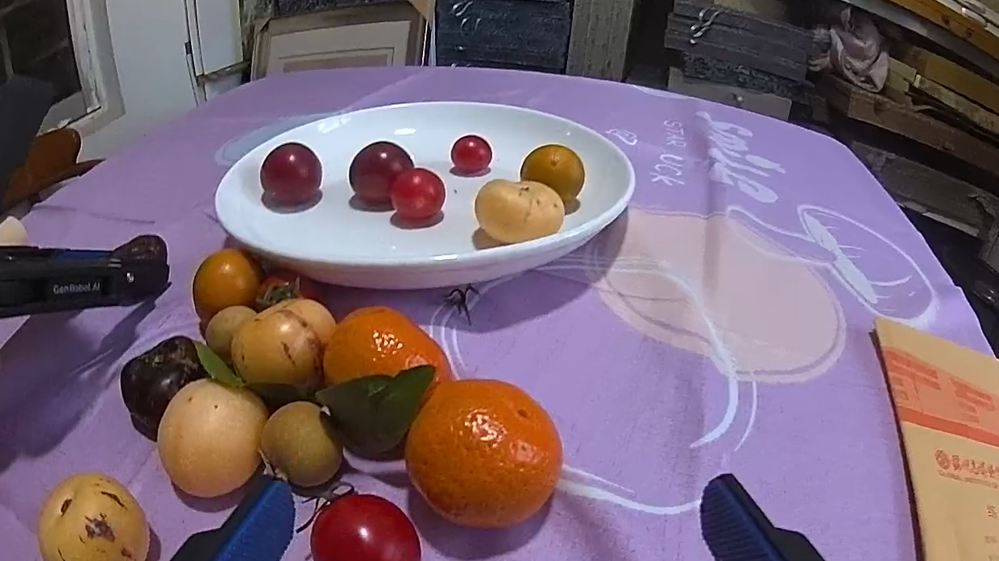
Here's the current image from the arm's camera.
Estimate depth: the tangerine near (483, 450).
around 13.4cm
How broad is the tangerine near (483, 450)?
around 4.5cm
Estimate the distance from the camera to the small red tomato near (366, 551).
around 12.0cm
